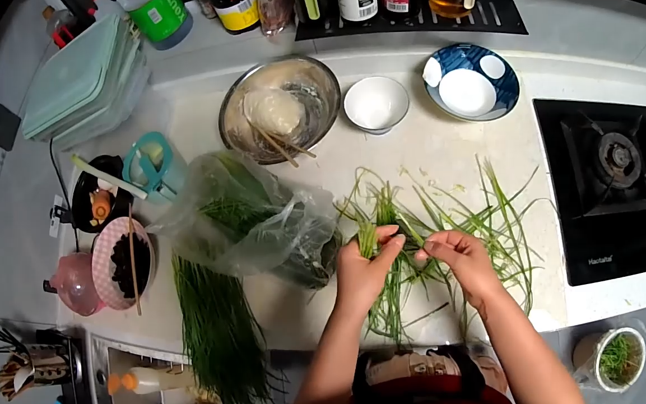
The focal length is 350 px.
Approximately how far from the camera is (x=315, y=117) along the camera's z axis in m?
0.749

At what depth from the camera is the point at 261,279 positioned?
0.664 meters

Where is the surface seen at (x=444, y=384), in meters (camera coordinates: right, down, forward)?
(0.158, 0.256, 0.410)

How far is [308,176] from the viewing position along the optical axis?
2.341 ft

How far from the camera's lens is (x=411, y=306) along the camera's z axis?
0.593m

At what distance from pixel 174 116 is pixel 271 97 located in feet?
1.106

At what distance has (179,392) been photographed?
2.754ft

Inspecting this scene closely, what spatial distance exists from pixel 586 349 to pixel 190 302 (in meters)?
1.480

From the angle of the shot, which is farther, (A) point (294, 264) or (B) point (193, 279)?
(B) point (193, 279)

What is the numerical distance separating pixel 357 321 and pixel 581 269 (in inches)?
19.53

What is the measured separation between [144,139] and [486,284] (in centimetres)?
77.1

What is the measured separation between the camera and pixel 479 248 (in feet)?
1.352

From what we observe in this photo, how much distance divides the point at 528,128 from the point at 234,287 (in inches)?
28.07

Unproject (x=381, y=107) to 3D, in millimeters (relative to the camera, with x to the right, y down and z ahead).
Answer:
(117, -196, 690)

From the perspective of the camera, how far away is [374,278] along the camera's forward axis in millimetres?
406

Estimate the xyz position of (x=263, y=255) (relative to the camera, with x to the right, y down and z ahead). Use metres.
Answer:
(-0.093, 0.082, 0.529)

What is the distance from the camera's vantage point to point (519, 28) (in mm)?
471

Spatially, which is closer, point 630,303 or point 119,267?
point 630,303

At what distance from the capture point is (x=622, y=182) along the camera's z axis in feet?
1.726

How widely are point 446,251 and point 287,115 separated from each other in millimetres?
459
